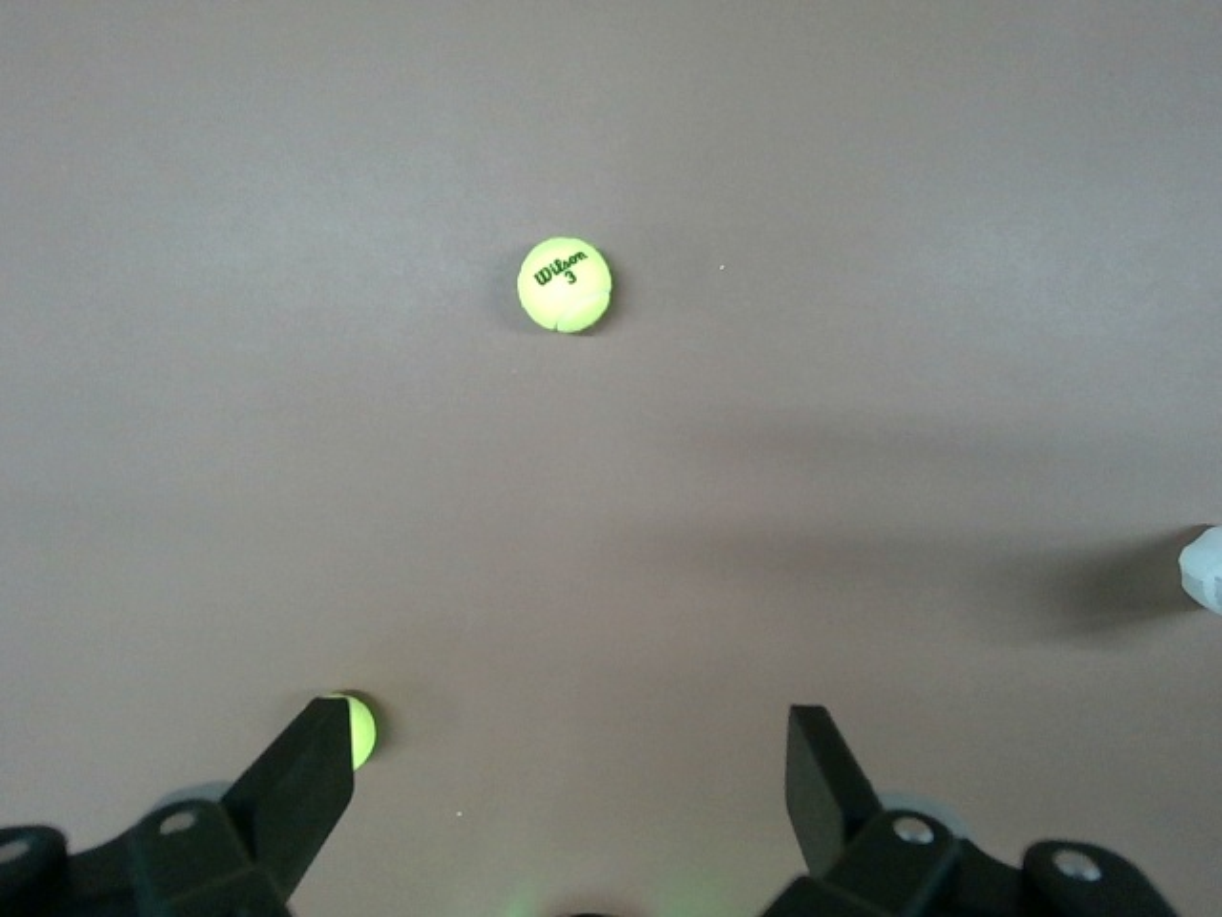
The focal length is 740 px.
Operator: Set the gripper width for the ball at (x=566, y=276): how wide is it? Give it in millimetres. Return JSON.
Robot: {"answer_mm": 68}
